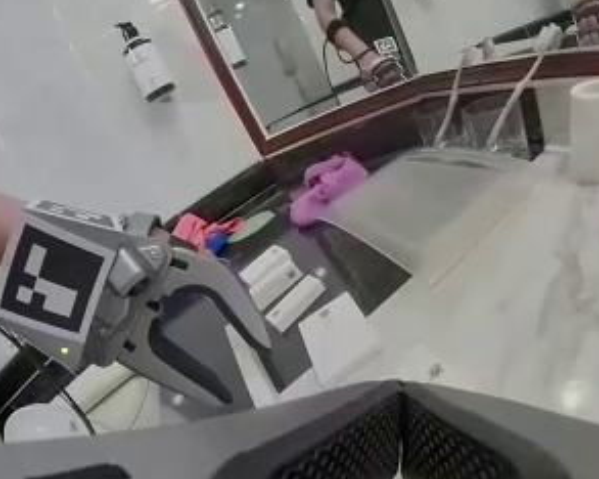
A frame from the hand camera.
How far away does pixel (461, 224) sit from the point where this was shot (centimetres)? 26.5
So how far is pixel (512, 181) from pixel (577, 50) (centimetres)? 17.8
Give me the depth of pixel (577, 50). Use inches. 8.3
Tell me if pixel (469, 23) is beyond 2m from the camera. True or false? false
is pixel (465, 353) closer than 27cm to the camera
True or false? true
